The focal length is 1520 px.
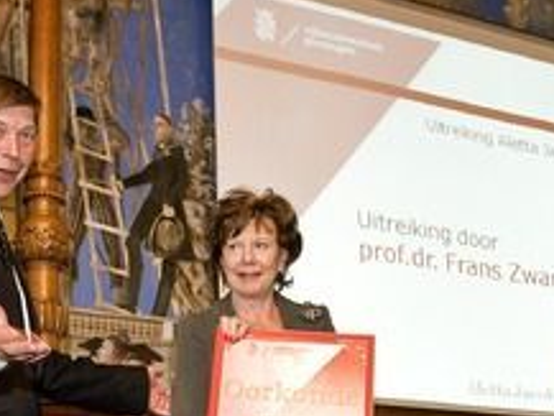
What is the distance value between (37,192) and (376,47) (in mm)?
2580

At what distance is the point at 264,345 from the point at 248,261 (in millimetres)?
189

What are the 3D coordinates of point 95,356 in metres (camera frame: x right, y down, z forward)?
(-0.74, 0.60, 6.20)

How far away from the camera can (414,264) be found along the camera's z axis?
6.95 m

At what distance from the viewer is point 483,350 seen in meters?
7.00

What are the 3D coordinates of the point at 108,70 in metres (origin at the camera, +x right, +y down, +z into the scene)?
(-0.74, -0.60, 6.71)

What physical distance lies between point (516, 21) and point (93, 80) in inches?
102

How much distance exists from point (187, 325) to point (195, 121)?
362cm

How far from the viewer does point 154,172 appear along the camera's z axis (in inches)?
262

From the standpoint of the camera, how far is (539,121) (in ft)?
25.0

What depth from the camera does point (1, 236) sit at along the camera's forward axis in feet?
9.08

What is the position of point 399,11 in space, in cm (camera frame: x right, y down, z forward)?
(60, -95, 740)

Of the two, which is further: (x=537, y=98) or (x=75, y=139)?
(x=537, y=98)

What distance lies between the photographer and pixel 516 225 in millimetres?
7316

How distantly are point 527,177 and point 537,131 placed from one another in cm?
30

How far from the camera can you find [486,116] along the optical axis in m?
7.45

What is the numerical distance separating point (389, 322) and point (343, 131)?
2.94 ft

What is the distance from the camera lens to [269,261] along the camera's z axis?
10.7 ft

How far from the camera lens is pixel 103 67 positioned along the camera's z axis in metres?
6.70
